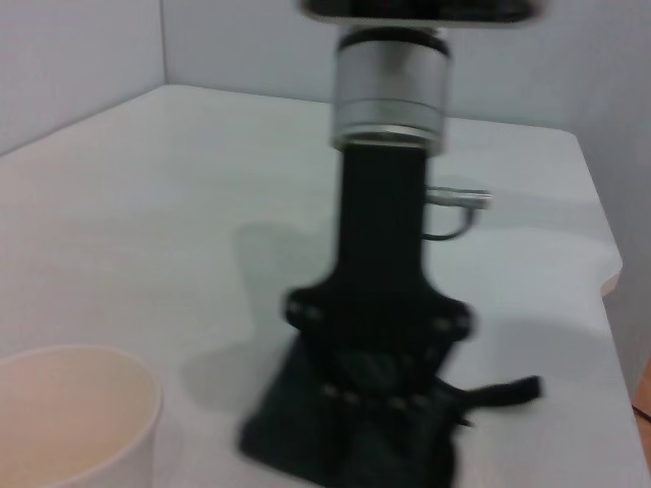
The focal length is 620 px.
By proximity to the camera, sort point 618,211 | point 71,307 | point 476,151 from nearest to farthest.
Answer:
1. point 71,307
2. point 476,151
3. point 618,211

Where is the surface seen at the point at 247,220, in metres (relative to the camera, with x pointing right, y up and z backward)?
(-0.062, 0.023, -0.538)

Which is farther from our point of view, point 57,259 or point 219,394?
point 57,259

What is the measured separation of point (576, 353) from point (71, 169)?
0.48m

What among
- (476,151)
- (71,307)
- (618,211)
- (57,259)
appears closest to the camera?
(71,307)

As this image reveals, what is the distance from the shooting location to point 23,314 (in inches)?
15.56

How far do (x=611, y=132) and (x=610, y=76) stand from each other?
73mm

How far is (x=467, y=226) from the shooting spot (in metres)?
0.54

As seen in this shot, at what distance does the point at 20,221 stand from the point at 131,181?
0.381ft

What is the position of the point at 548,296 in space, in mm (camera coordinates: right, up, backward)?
(168, -36, -455)

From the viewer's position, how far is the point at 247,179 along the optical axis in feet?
2.04

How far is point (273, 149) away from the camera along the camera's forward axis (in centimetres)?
70.3

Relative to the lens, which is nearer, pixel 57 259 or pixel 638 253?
pixel 57 259

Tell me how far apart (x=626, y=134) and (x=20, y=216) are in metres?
0.72

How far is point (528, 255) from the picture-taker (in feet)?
1.68

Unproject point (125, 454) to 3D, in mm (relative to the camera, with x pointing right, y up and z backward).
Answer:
(-61, -65, -196)

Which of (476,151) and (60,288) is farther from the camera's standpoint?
(476,151)

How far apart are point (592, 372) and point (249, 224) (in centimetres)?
28.8

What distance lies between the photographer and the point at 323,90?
0.89 metres

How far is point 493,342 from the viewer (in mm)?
400

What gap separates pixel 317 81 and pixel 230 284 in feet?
1.69

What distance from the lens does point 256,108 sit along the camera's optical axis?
33.54 inches

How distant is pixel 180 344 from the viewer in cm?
37.9
